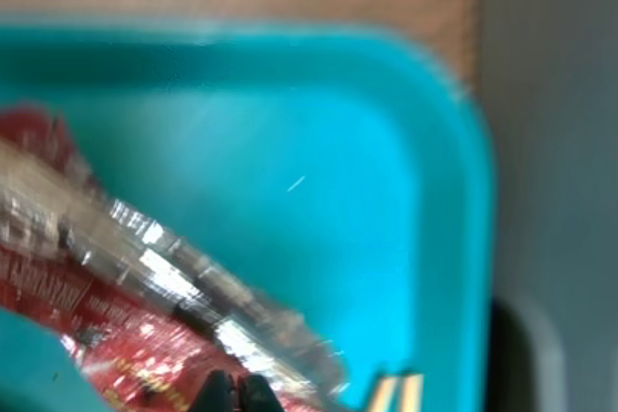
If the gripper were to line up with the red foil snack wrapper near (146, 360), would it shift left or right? For the red foil snack wrapper near (146, 360), it's left.
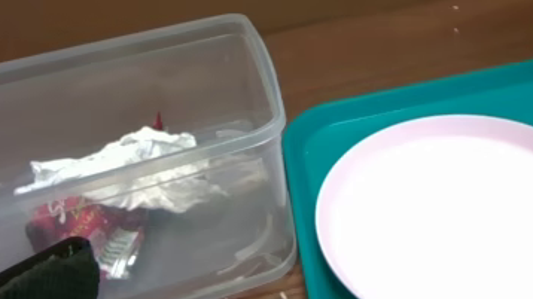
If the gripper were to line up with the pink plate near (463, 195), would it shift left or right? For the pink plate near (463, 195), it's right.
